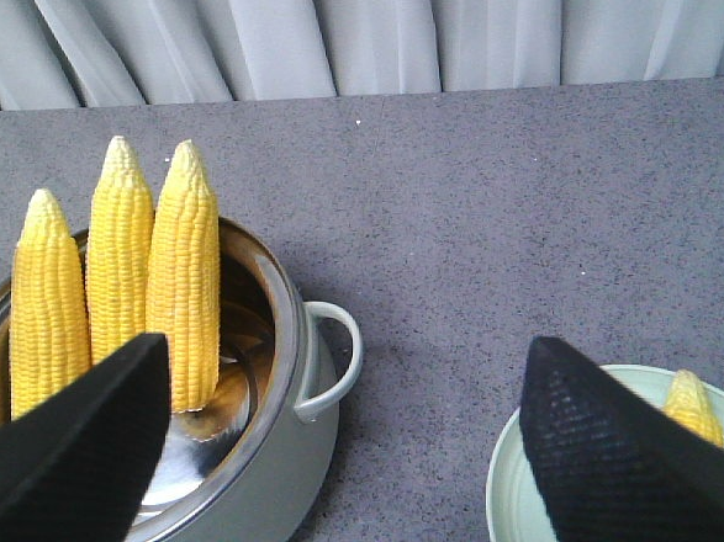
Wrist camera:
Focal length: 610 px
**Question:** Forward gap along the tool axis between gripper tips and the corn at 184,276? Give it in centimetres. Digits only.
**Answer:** 25.8

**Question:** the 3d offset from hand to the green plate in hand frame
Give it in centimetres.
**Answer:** 10.9 right; 23.9 down; 20.5 forward

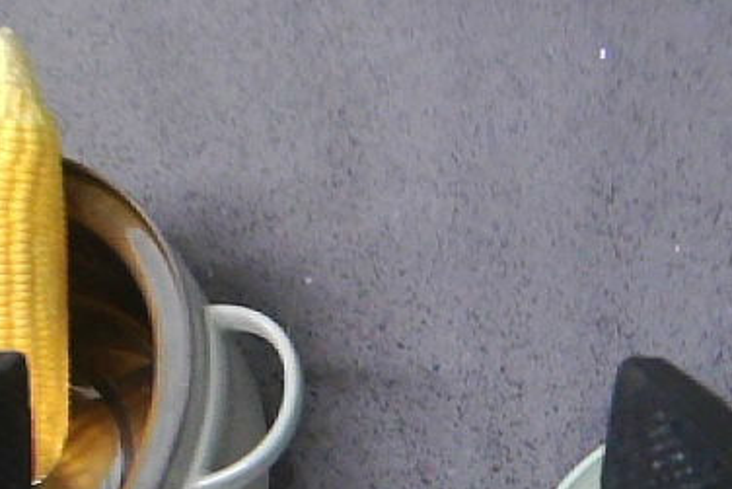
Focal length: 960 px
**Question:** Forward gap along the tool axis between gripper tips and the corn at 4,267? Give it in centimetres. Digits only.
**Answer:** 23.5

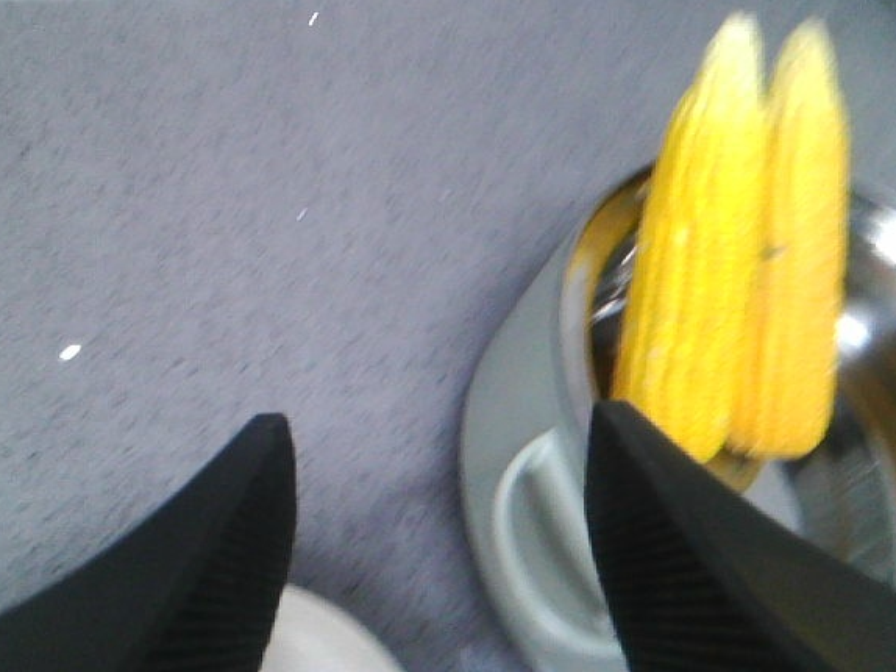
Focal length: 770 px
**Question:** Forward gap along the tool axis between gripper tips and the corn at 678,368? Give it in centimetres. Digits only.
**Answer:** 17.3

